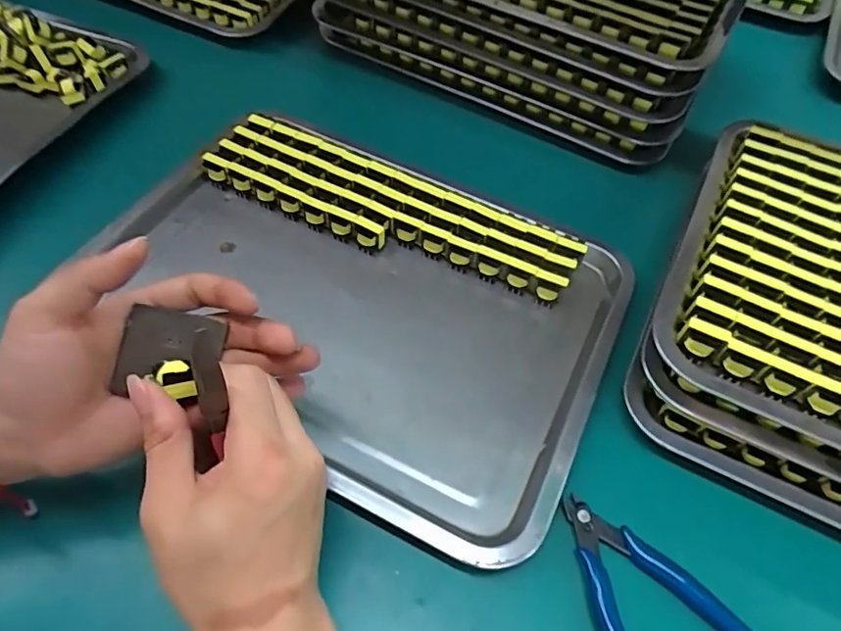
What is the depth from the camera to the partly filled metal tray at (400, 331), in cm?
42.5
